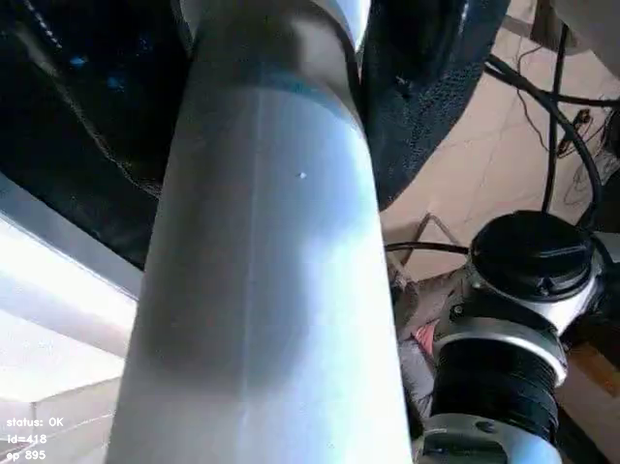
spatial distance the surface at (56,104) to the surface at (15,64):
2cm
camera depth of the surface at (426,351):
149cm
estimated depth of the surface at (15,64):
16cm
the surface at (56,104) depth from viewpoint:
18cm
